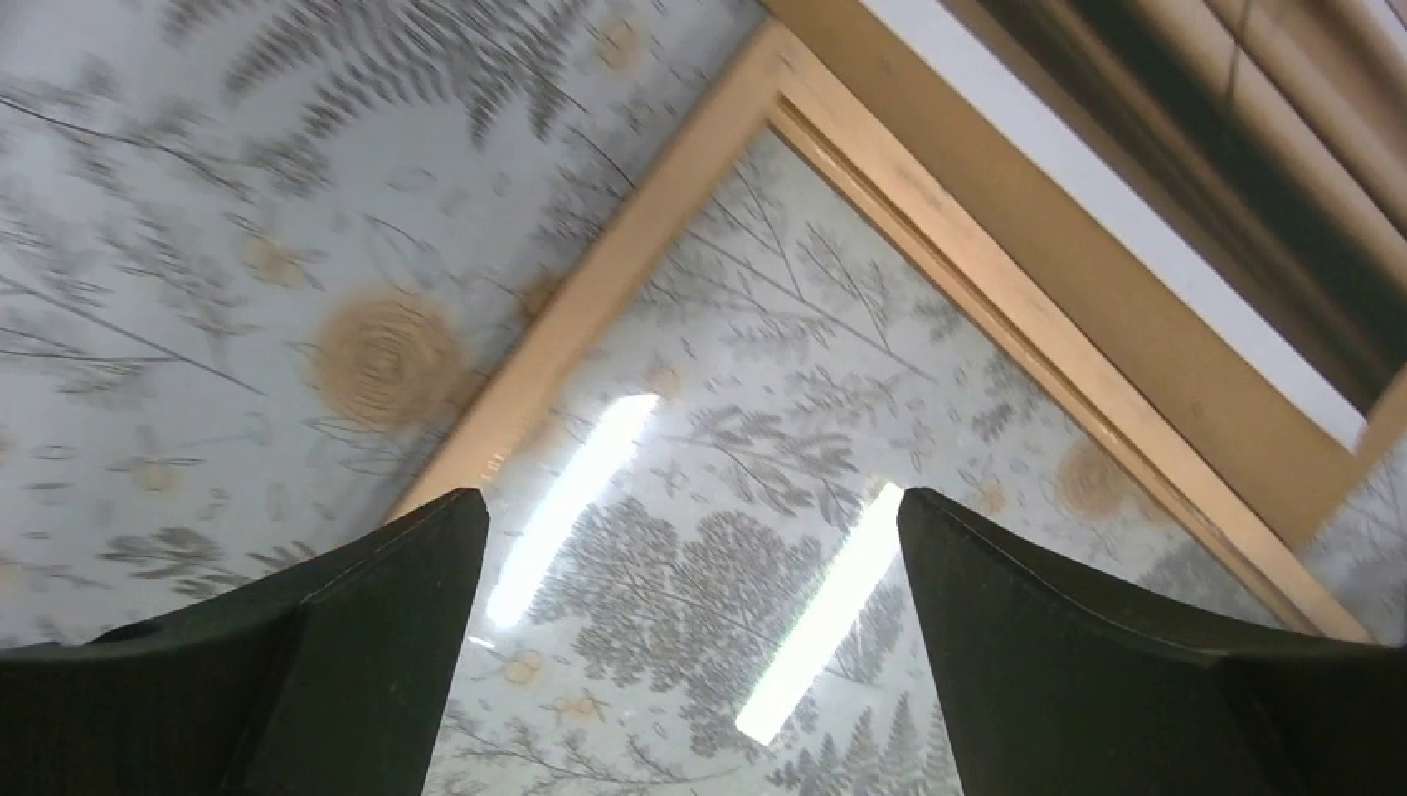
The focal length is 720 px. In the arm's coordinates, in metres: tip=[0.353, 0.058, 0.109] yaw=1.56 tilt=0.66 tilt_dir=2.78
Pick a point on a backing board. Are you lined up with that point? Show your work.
Backing board: pixel (1145, 340)
Going straight down, the gripper lands at: (625, 389)
Error right in the picture ≈ 0.205 m
Error up in the picture ≈ 0.010 m
Picture right, in the arm's axes = (cos(yaw), sin(yaw)) = (cos(1.56), sin(1.56)) = (0.011, 1.000)
Picture up, in the arm's axes = (-sin(yaw), cos(yaw)) = (-1.000, 0.011)
Move = error right · picture right + error up · picture up = 0.205 · (0.011, 1.000) + 0.010 · (-1.000, 0.011) = (-0.008, 0.205) m
New position = tip + move = (0.353, 0.058) + (-0.008, 0.205) = (0.345, 0.263) m
Length of the move = √((-0.008)² + 0.205²) = 0.205 m
Lined up (within 0.02 m)? 0.205 ≥ 0.02, so no
